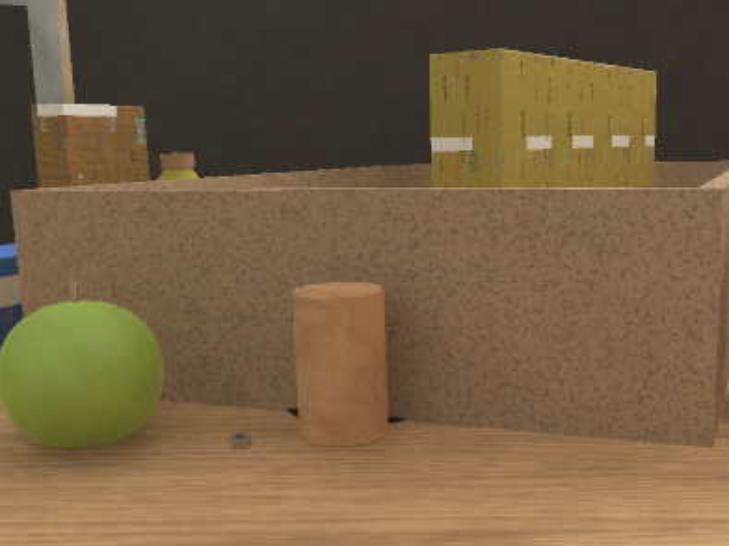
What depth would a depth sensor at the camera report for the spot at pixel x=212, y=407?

527 mm

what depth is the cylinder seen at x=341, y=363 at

434 mm

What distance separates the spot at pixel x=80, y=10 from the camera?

1231 mm

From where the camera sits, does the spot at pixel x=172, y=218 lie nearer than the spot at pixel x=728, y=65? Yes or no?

yes

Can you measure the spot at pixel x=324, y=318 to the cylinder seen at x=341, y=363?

22 mm

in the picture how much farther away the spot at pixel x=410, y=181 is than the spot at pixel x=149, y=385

643 mm

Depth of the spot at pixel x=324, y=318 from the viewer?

432 mm

